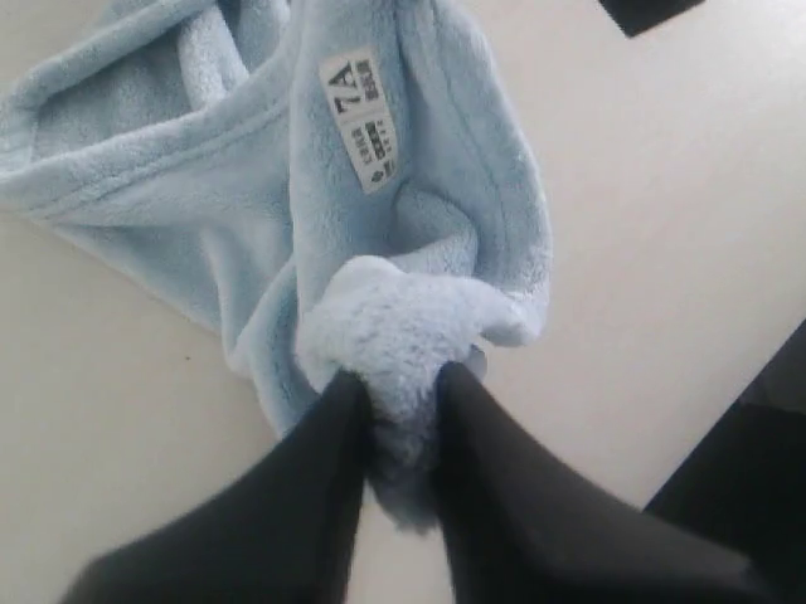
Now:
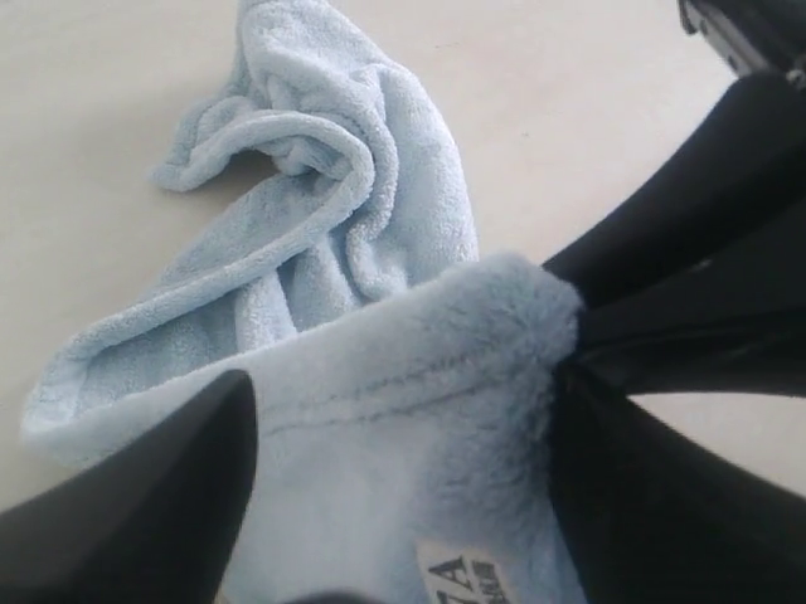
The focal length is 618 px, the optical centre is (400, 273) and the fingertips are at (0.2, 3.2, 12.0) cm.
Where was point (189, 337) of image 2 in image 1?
[136, 81]
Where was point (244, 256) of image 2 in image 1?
out of view
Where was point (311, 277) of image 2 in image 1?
[257, 13]
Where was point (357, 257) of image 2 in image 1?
out of view
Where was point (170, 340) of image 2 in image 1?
[117, 84]
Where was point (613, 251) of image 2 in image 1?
out of view
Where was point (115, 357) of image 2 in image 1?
[64, 105]
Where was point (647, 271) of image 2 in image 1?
out of view
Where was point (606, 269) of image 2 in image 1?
out of view
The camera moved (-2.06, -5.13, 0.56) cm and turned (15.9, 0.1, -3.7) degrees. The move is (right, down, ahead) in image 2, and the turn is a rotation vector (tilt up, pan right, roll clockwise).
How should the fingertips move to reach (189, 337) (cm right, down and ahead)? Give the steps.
Same point in image 1: (136, 81)
Lens distortion: small
With the camera's turn undone = (136, 81) rotated by (-15.9, -0.1, 3.7) degrees = (154, 243)
Disparity in y = 243 - 337 = -94 px
Pixels from centre = 243 - 273 = -30 px
Depth = (focal length * move down - pixels from centre * move ahead) / disparity = (618 * (-5.13) - (-30) * 0.56) / (-94) = (-3170.34 - (-16.8)) / (-94) = -3153.54 / (-94) = 33.5 cm
Right of the camera = (x - centre x) * depth / focal length = (189 - 400) * 33.5 / 618 = -11.4 cm
Down from the camera = (y - centre y) * depth / focal length = (337 - 273) * 33.5 / 618 = 3.5 cm
From the fingertips = (right, down, depth) - fingertips = (-11.4, 3.5, 33.5) - (0.2, 3.2, 12.0) = (-11.6, 0.3, 21.5) cm
Between the fingers? no
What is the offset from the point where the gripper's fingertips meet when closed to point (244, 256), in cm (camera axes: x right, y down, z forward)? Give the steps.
Same point in image 1: out of view, so can't triangulate
Depth by eye ~ 36.5 cm
Right of the camera = (x - centre x) * depth / focal length = (244 - 400) * 36.5 / 618 = -9.2 cm
Down from the camera = (y - centre y) * depth / focal length = (256 - 273) * 36.5 / 618 = -1.0 cm
From the fingertips = (right, down, depth) - fingertips = (-9.2, -1.0, 36.5) - (0.2, 3.2, 12.0) = (-9.4, -4.2, 24.5) cm
Between the fingers? no
